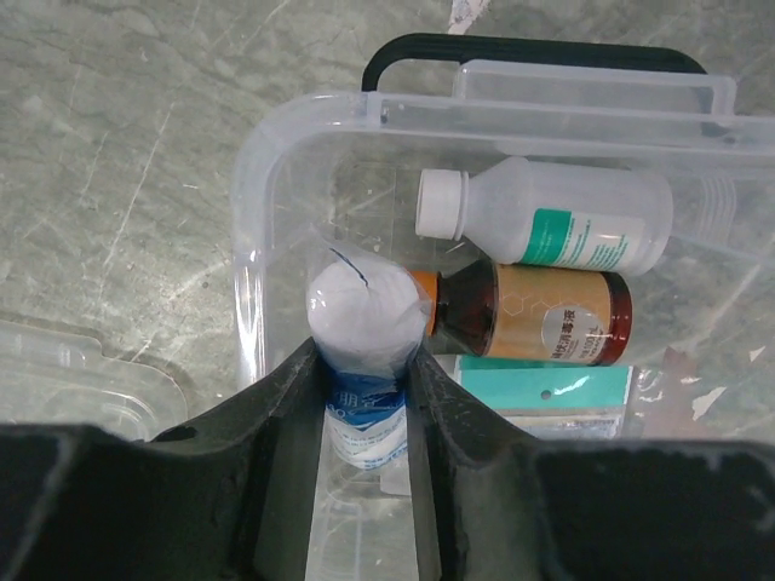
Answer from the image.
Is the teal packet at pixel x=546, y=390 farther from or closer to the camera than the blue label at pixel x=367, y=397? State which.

Farther.

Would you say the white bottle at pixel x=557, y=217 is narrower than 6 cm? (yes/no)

Yes.

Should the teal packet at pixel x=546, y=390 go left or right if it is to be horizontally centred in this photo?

Left.

